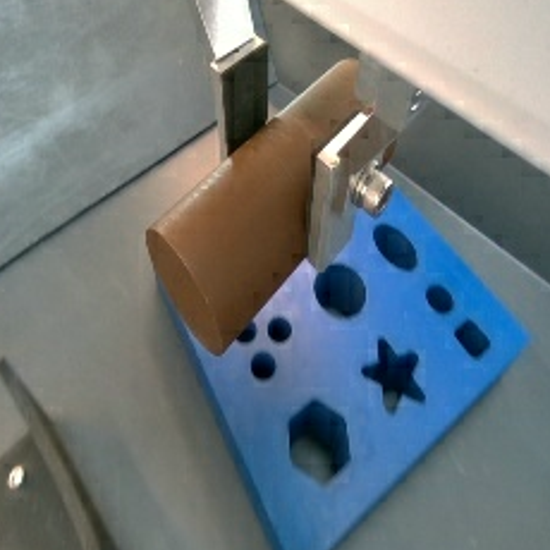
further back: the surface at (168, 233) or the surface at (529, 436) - the surface at (529, 436)
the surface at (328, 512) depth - 0.23 m
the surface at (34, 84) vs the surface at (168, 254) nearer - the surface at (168, 254)
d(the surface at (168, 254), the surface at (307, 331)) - 0.18 m
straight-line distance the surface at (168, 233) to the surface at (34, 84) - 0.36 m
